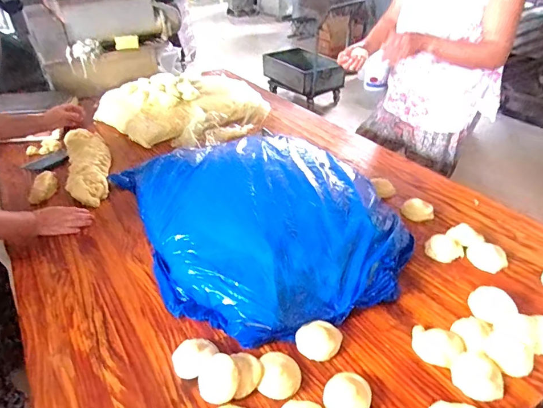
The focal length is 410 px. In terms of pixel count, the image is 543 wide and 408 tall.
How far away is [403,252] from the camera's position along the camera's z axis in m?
0.969

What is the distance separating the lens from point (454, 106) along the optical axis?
151.5cm

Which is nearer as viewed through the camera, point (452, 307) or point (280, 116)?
point (452, 307)

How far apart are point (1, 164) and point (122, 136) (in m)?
0.447

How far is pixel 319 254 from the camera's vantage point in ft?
2.897

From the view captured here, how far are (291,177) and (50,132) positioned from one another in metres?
0.994

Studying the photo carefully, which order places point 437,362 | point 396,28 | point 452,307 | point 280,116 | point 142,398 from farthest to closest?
point 280,116
point 396,28
point 452,307
point 437,362
point 142,398

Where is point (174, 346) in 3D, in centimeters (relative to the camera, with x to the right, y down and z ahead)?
(-19.2, 28.0, 78.5)

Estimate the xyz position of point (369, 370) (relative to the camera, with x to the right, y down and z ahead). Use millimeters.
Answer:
(178, 306, 765)

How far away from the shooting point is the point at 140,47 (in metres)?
2.055

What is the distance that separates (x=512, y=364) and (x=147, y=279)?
29.72 inches

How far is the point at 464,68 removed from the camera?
4.735 feet

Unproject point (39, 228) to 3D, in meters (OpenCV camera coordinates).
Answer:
(-0.632, 0.068, 1.057)

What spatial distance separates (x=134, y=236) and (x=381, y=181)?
721 mm

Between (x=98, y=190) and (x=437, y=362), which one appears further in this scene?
(x=98, y=190)

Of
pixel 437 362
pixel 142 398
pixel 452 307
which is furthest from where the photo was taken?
pixel 452 307

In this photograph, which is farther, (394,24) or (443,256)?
(394,24)

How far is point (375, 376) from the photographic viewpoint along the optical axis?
0.755 metres

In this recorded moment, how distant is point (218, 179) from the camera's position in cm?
106.8

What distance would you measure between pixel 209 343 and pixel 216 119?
1032 millimetres

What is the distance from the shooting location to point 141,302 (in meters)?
0.885

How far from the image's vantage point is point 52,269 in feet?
3.190

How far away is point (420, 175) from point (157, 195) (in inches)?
32.52
